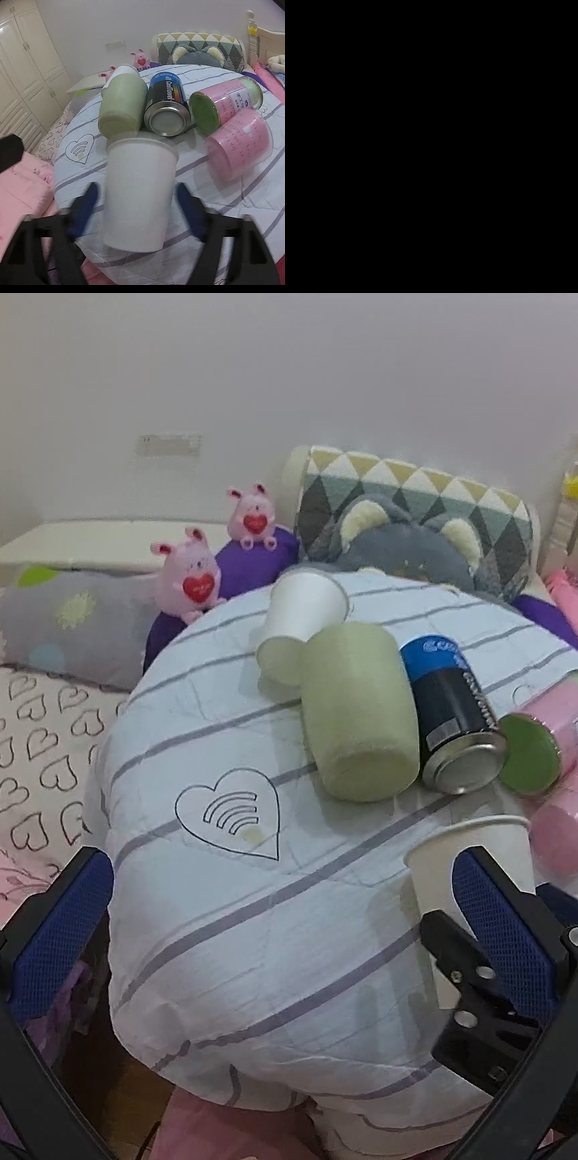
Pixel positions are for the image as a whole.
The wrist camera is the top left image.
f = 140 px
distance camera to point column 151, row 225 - 85 millimetres
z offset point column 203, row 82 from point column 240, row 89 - 143 millimetres
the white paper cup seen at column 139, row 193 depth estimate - 94 millimetres
